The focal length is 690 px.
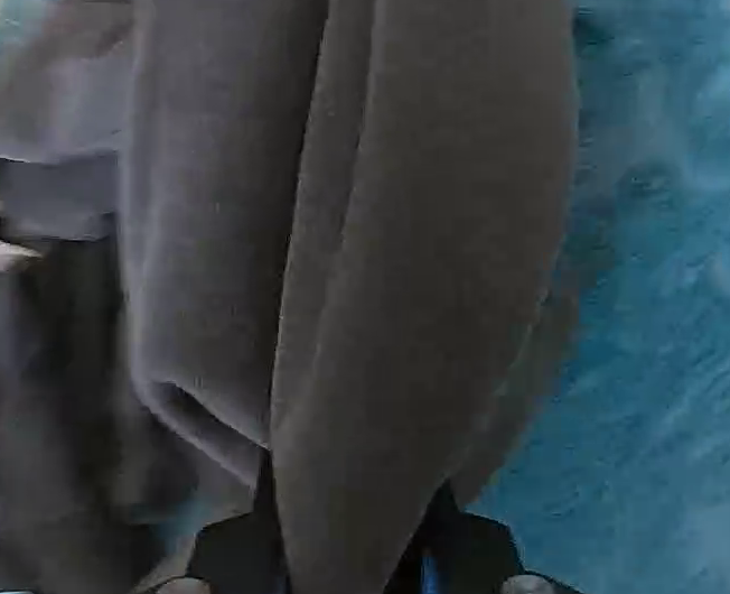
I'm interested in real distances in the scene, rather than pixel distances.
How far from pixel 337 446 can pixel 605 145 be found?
128 millimetres

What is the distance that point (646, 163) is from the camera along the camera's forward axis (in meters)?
0.174

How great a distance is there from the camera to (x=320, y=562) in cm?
9.6

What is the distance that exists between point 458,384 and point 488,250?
19mm

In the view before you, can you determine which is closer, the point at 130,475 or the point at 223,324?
the point at 223,324

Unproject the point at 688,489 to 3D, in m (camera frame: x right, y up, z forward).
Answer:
(0.080, -0.048, 0.153)

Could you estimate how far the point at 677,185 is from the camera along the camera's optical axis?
167 mm

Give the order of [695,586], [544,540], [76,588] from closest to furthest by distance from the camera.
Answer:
[695,586] → [544,540] → [76,588]

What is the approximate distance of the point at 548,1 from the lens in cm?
9.7

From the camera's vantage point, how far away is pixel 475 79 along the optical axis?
0.094 m

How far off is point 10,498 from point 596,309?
0.259 meters

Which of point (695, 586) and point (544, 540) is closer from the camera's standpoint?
point (695, 586)

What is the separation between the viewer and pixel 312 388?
0.321 feet

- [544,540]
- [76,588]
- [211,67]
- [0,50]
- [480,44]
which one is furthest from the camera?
[0,50]

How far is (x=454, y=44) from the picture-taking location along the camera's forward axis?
9.3cm

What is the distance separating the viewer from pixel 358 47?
108 mm

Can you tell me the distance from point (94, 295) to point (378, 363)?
0.258 metres

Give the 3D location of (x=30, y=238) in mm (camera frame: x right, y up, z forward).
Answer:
(-178, 31, 336)

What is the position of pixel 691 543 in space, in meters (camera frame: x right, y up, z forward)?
(0.081, -0.061, 0.150)

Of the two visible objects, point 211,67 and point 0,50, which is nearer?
point 211,67

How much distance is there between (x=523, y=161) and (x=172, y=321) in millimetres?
71

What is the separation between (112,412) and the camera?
288 mm

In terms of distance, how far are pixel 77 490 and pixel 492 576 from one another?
0.236 metres
